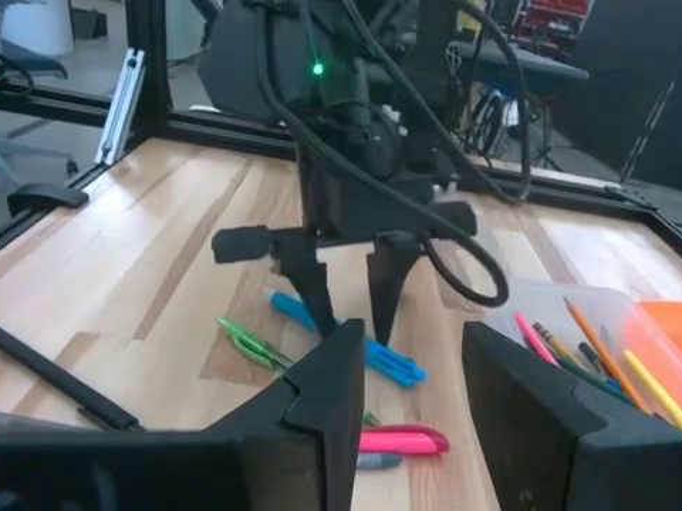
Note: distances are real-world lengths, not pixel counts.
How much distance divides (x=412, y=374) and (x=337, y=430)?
0.861 feet

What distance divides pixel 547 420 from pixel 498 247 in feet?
1.563

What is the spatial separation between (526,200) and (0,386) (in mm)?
616

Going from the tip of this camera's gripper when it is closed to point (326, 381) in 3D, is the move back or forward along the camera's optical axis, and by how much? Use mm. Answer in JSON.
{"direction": "back", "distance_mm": 34}

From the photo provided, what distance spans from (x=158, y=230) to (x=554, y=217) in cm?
49.7

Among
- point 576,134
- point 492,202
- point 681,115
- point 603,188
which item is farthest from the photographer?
point 576,134

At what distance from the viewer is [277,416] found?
62 millimetres

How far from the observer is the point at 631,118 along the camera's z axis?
340.4 centimetres

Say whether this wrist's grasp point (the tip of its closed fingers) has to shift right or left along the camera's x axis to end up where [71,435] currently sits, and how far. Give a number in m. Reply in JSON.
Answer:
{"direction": "left", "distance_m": 0.039}

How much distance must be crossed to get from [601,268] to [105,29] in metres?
4.638

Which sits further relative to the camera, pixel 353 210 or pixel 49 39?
pixel 49 39

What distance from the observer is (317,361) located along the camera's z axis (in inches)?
3.22

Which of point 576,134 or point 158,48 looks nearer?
point 158,48

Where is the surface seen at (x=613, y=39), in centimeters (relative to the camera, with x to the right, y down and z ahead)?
(211.5, -168.5, 343.9)

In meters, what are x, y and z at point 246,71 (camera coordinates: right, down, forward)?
(-0.049, -0.096, 0.245)

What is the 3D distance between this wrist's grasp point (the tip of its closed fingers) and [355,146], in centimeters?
17.6

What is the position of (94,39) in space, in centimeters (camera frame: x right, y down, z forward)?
(-206.6, -182.4, 401.8)

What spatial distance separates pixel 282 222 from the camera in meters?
0.491

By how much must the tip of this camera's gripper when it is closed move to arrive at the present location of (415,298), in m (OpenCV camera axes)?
(0.049, 0.019, 0.299)

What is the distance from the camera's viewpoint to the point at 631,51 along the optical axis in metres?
3.338

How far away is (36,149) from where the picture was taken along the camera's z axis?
2.256m

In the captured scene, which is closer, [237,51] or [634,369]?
[237,51]

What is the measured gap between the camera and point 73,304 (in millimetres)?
338

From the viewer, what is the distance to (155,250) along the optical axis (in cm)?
41.1

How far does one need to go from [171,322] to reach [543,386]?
0.308 meters

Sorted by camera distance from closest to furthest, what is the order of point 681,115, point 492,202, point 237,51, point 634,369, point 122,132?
point 237,51
point 634,369
point 122,132
point 492,202
point 681,115

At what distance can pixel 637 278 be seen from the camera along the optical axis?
0.504m
